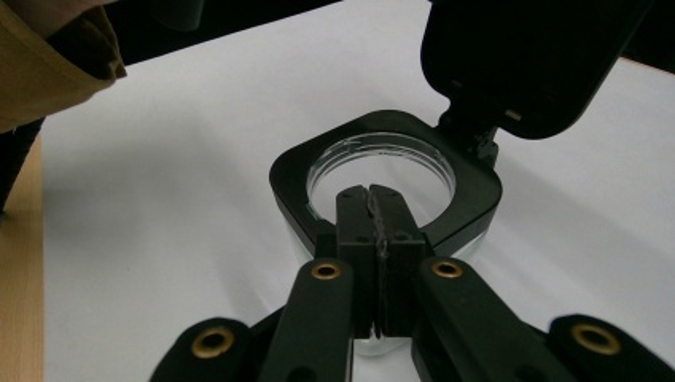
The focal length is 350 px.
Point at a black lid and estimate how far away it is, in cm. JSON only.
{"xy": [521, 54], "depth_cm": 12.1}
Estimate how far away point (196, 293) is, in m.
0.20
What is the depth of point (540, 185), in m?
0.23
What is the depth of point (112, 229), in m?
0.24
